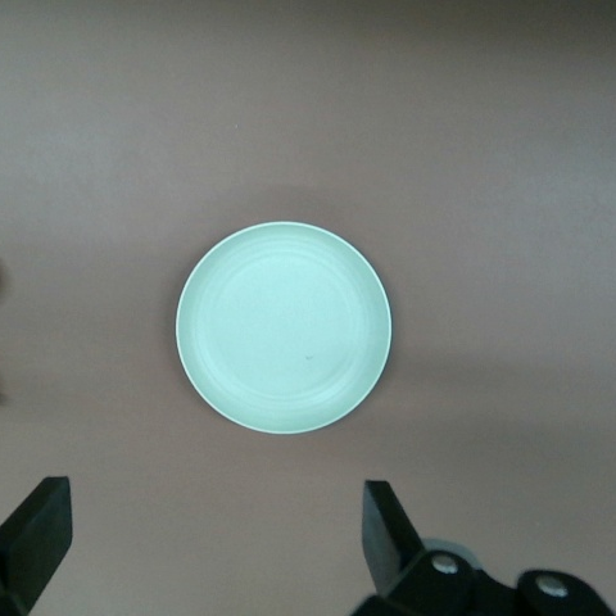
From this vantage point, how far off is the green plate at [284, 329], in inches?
22 in
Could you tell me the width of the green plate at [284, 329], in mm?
229 mm
